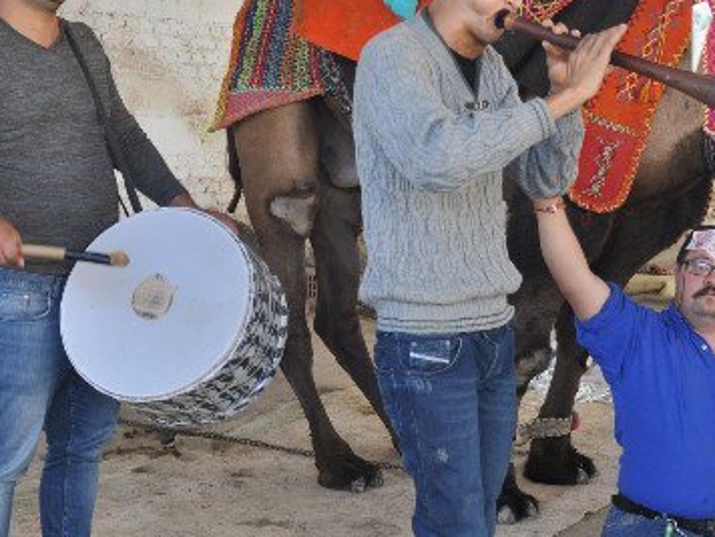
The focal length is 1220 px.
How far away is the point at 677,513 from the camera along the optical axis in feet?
9.92

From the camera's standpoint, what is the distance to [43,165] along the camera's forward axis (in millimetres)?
3083

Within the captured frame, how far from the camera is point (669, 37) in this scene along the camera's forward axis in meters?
3.60

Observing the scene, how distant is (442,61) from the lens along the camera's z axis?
2422 mm

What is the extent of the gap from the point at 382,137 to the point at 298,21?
6.04 feet

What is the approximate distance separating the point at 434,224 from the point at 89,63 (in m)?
1.22

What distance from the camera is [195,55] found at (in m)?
7.88

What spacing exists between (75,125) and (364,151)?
0.98 m

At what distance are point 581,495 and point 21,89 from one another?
249cm

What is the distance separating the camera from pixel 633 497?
122 inches

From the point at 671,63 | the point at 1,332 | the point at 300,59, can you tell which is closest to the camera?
the point at 1,332

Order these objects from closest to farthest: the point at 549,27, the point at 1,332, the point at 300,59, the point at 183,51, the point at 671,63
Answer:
1. the point at 549,27
2. the point at 1,332
3. the point at 671,63
4. the point at 300,59
5. the point at 183,51

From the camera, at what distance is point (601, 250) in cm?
396

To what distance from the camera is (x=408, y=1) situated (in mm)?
3702

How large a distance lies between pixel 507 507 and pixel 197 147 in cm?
445

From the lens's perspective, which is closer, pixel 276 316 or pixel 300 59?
pixel 276 316

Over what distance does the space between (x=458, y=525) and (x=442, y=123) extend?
32.8 inches

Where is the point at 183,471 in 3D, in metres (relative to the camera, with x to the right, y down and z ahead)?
(-0.66, 0.78, 4.80)

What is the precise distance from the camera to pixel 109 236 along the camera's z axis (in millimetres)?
3093

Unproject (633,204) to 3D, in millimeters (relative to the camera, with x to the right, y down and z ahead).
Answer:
(891, -207, 3865)

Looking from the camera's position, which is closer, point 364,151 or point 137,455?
point 364,151

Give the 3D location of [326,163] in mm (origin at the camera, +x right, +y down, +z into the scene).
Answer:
(-119, -405, 4737)

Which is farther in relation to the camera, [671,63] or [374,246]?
[671,63]
